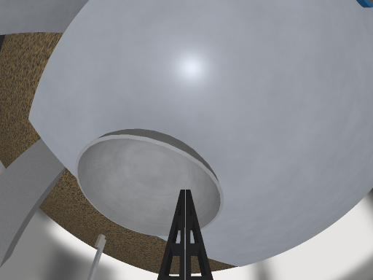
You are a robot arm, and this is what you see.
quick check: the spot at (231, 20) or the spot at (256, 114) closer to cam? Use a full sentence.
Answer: Looking at the spot at (231, 20) and the spot at (256, 114), the camera sits closer to the spot at (231, 20).
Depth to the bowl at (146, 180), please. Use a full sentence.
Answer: In this image, the depth of the bowl at (146, 180) is roughly 7.1 in.
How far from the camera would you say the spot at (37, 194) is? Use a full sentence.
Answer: The spot at (37, 194) sits 25.3 in from the camera.
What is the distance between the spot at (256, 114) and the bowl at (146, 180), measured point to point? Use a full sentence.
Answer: distance from the spot at (256, 114) to the bowl at (146, 180) is roughly 6.0 in
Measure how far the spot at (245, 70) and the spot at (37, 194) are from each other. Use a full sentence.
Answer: The actual distance between the spot at (245, 70) and the spot at (37, 194) is close to 55.0 in.
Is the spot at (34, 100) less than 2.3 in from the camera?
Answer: No
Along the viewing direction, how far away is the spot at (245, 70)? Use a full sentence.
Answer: The spot at (245, 70) lies at roughly 4.5 in from the camera.
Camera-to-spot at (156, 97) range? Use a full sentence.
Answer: The distance between the lens and the spot at (156, 97) is 5.2 in.
